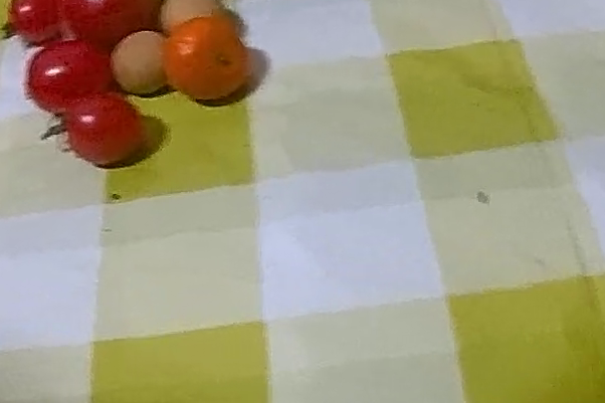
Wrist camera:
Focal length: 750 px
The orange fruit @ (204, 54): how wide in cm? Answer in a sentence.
The estimated width of the orange fruit @ (204, 54) is 3.1 cm.
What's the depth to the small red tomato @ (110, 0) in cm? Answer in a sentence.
By my estimate, the small red tomato @ (110, 0) is 27.9 cm from the camera.
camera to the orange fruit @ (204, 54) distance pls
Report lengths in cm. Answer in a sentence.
The camera sees the orange fruit @ (204, 54) at a depth of 26.3 cm.
